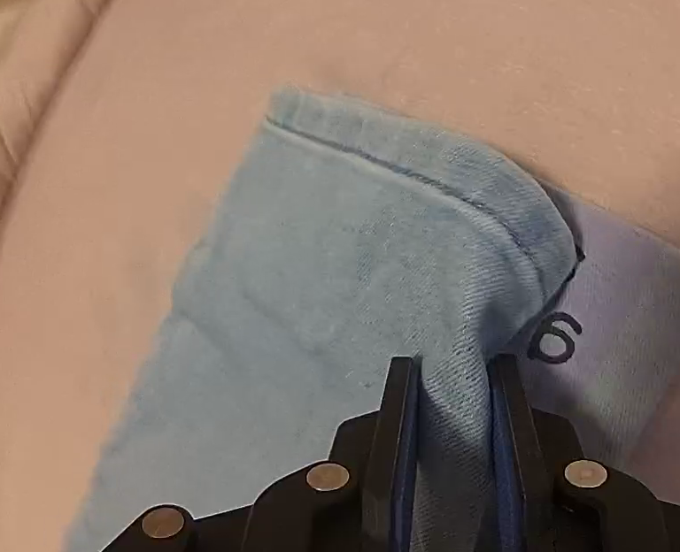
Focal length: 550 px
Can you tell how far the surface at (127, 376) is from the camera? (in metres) 0.253 metres.
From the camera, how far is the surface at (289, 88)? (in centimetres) 20.8 centimetres.
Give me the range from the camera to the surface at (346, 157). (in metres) 0.153 metres.
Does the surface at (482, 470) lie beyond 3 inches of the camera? Yes.
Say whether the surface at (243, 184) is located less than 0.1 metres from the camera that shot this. No.
